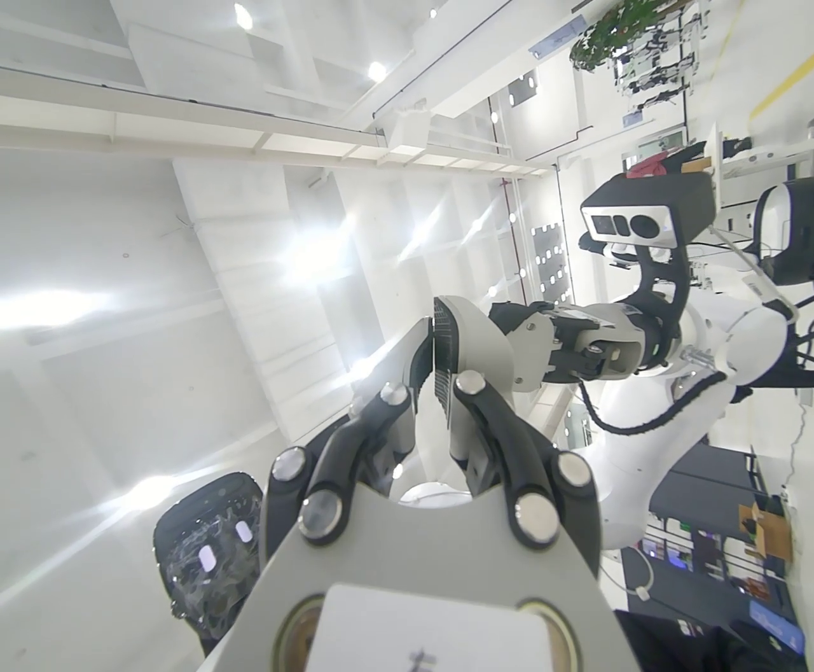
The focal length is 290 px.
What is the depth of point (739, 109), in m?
3.191
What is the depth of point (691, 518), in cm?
325.5
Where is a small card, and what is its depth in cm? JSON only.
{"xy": [369, 629], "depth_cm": 4.3}
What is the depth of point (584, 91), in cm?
570.1
